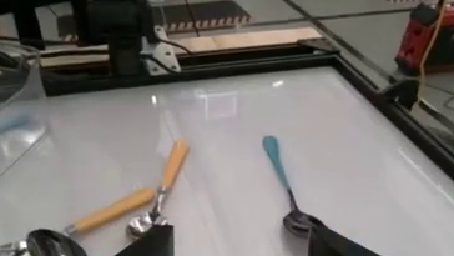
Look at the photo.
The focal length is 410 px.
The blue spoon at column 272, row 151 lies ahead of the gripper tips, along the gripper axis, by 16.2 inches.
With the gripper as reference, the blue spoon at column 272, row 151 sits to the right.
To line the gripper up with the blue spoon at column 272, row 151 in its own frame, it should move 3.1 inches right and 4.0 inches down.
